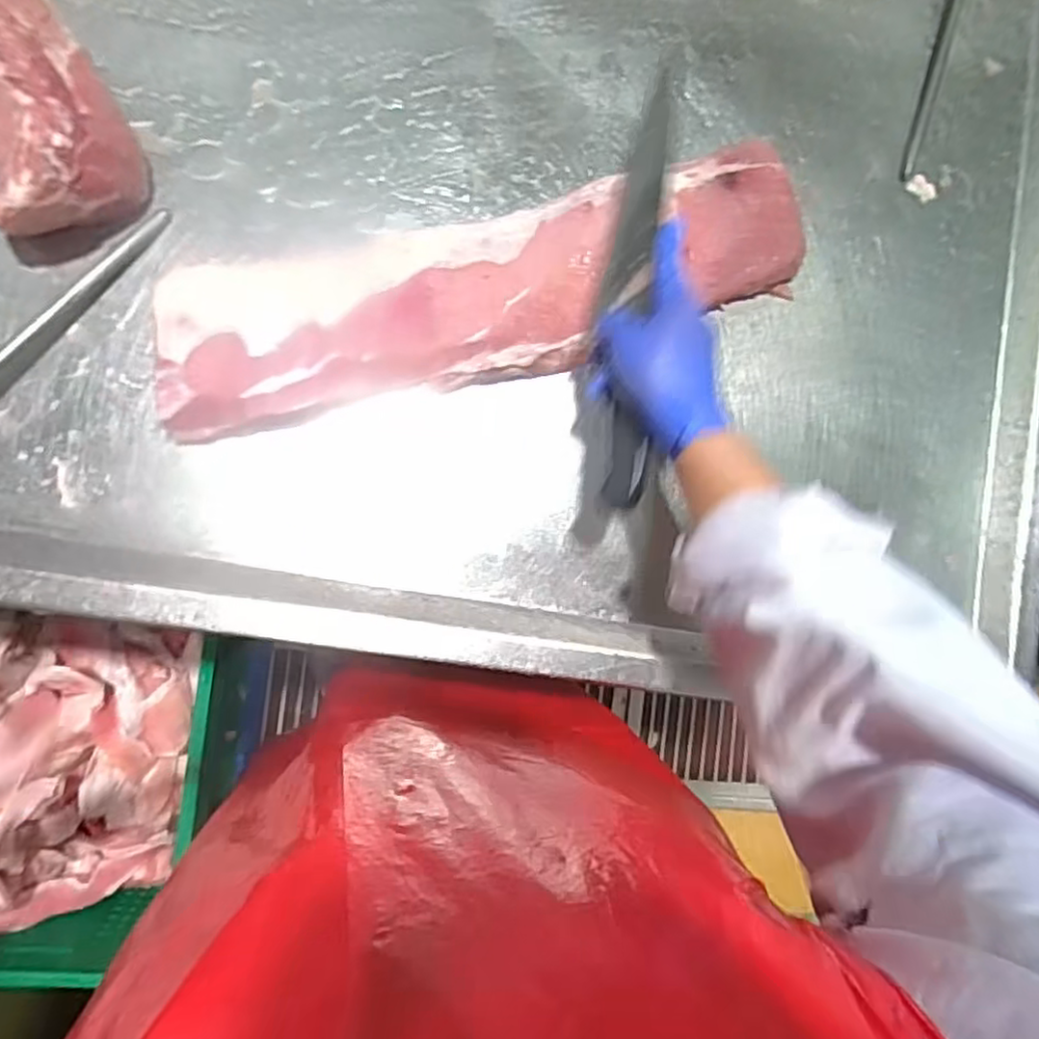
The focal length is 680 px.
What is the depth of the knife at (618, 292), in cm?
50.5
